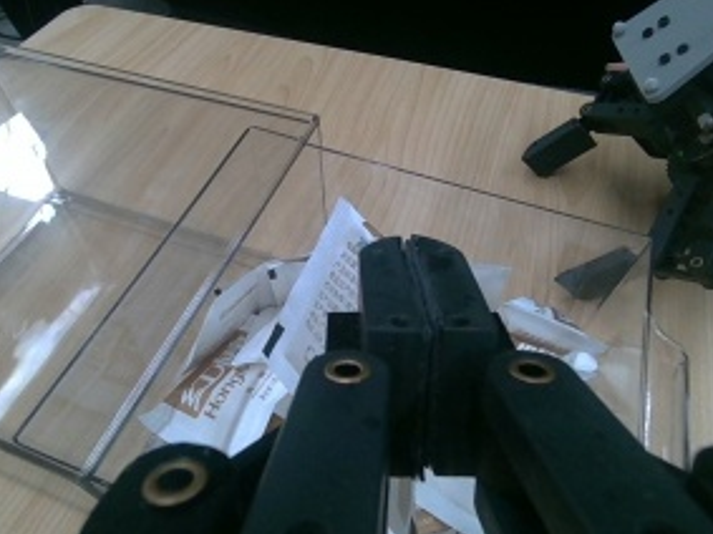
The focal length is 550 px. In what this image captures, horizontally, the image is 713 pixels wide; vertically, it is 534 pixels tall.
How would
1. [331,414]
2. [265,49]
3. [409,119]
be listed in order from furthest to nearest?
1. [265,49]
2. [409,119]
3. [331,414]

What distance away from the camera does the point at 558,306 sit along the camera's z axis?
0.759 feet

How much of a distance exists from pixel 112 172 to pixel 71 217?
4.2cm

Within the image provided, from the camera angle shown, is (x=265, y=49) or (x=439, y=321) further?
(x=265, y=49)

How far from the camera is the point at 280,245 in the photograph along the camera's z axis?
9.76 inches

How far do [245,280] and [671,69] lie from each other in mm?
200

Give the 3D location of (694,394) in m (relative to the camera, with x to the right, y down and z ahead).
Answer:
(0.165, 0.062, 0.269)

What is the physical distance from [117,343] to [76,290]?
6.16 inches

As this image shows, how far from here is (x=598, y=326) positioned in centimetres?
21.9

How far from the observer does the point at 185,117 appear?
0.810ft

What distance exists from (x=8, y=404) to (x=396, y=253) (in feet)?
0.80

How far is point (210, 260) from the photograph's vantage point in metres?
0.19

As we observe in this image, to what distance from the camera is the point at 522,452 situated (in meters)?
0.06

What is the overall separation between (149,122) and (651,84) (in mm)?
226

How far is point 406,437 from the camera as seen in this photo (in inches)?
3.22

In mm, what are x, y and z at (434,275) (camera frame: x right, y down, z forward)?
(13, 1, 94)

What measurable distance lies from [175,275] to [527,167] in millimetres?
260

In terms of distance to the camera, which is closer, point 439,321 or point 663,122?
point 439,321

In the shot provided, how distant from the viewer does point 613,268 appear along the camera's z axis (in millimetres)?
210

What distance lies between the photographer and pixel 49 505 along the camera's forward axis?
0.773 ft

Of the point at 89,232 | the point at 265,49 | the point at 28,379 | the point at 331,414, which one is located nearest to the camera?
the point at 331,414

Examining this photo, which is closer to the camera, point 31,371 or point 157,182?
point 31,371

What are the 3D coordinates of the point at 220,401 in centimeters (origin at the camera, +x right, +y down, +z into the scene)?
(-5.1, 5.0, 20.5)
